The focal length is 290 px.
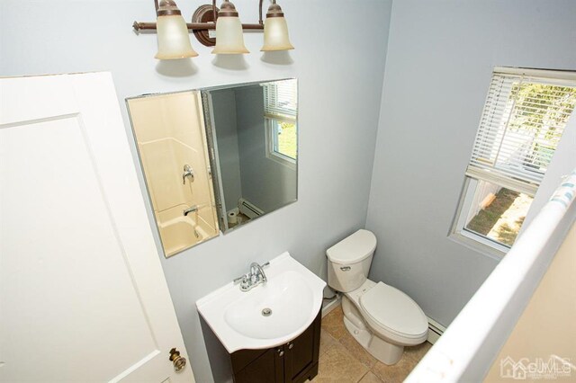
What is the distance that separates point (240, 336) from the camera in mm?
1283

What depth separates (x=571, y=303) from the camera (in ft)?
2.79

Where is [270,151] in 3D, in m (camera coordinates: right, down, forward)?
(-0.09, -0.20, 1.47)

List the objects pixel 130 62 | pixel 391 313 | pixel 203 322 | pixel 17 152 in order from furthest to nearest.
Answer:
pixel 391 313, pixel 203 322, pixel 130 62, pixel 17 152

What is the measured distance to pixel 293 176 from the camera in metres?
1.58

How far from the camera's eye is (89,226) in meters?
0.83

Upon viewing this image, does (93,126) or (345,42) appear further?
(345,42)

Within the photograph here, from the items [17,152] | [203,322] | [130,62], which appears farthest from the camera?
[203,322]

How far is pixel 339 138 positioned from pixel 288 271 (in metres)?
0.83

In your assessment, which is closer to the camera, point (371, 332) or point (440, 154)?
point (440, 154)

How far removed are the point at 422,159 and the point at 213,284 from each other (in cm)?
140

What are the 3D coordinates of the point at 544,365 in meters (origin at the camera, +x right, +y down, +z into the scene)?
(0.83, 0.57, 0.94)

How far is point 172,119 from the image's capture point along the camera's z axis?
1072 mm

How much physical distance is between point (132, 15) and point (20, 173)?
1.79ft

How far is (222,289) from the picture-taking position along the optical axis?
1.50 meters

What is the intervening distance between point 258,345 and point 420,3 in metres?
1.84

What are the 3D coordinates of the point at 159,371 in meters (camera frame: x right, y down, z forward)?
(-0.52, 0.72, 1.16)

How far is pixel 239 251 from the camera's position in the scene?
1.50 meters

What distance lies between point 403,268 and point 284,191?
1.17 m

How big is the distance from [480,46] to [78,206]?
5.74ft

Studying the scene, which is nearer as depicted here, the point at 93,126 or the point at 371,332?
the point at 93,126

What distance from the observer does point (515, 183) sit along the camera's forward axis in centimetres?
148

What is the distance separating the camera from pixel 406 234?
202cm
